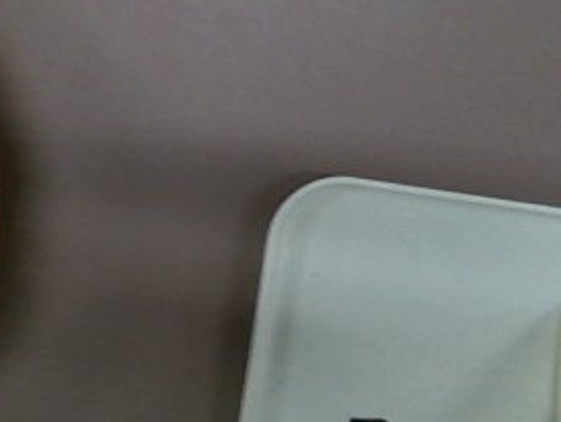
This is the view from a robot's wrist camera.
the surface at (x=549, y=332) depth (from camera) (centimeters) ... 39.9
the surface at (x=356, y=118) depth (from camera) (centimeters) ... 37.7
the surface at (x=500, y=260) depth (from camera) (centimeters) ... 39.1
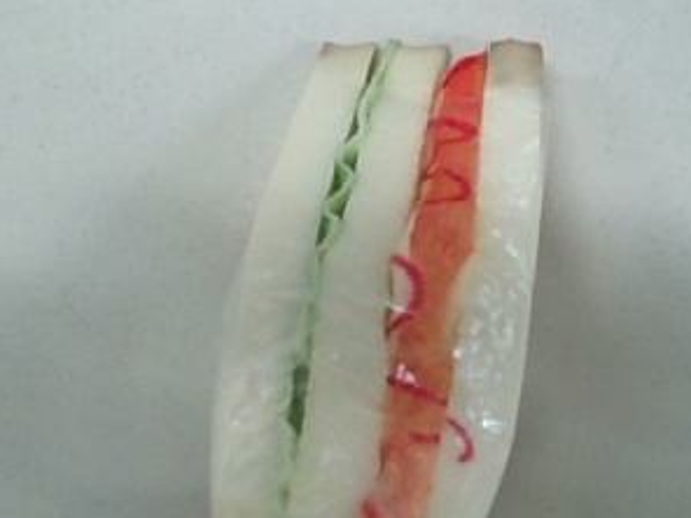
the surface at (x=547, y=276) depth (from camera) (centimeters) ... 20.1
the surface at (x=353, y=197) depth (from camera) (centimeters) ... 16.1
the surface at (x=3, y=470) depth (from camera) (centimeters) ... 22.8
